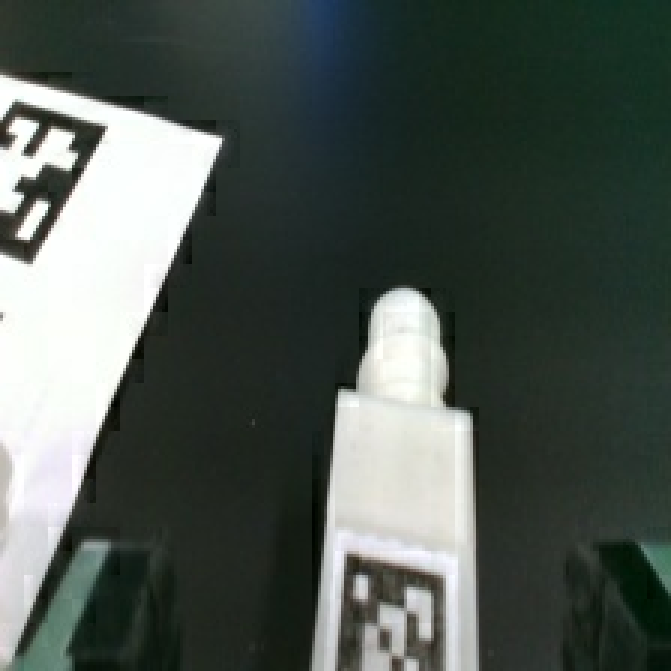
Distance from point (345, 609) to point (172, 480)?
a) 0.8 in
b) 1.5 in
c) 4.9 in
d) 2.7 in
d)
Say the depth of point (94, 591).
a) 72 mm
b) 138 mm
a)
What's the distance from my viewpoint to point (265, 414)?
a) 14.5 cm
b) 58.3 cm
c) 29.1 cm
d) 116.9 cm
a)
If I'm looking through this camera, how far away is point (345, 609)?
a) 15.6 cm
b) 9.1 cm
b)
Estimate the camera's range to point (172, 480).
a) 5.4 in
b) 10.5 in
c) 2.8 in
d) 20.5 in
a)
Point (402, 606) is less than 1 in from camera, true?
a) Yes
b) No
b)
